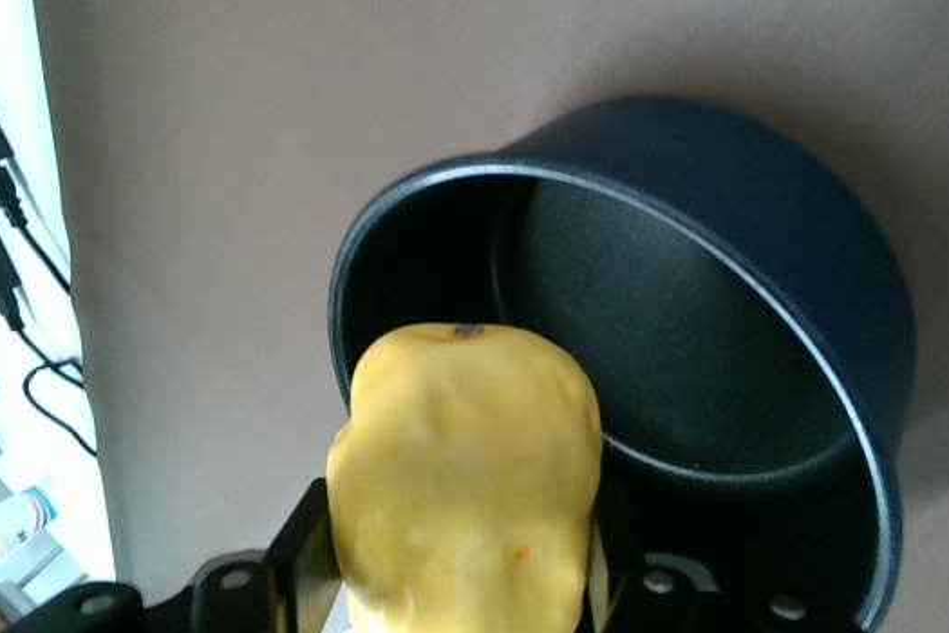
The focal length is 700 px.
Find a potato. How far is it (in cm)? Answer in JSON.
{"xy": [461, 512], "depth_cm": 12.9}
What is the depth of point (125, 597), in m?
0.109
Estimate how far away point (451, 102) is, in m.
0.275
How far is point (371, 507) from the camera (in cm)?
13.0
